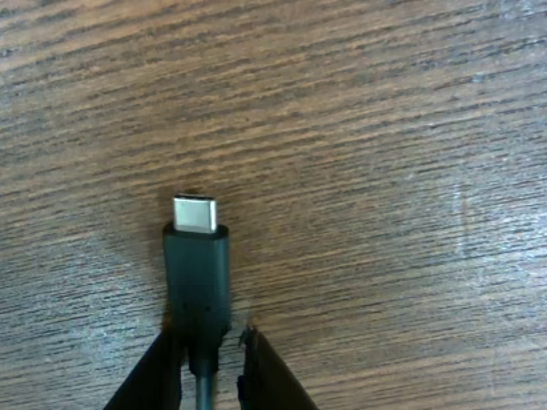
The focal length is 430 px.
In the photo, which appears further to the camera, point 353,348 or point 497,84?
point 353,348

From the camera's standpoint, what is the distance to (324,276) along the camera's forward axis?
0.299ft

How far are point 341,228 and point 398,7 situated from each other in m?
0.040

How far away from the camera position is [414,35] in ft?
0.241

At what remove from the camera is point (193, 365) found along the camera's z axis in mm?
93

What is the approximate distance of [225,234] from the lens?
82 millimetres

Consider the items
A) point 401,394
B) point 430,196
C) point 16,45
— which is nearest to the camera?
point 16,45

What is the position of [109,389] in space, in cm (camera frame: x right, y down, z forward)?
(-3.8, 4.3, 9.8)

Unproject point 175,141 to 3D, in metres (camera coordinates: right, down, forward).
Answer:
(-0.018, -0.011, 0.076)

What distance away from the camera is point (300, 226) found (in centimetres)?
8.6

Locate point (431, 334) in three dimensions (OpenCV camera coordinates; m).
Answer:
(0.034, 0.028, 0.101)

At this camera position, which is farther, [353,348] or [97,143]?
[353,348]

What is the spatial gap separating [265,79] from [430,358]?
0.240ft

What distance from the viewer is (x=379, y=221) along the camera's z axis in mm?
87

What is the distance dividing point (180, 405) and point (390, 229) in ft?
0.209

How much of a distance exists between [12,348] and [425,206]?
0.093m

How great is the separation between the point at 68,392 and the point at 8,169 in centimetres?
5.6

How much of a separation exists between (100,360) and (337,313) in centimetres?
5.4

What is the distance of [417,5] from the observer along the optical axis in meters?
0.072

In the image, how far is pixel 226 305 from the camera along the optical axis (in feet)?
0.290

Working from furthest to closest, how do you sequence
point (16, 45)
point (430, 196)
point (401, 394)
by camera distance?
point (401, 394), point (430, 196), point (16, 45)

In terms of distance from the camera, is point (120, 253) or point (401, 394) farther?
point (401, 394)

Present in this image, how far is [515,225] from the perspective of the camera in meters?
0.091
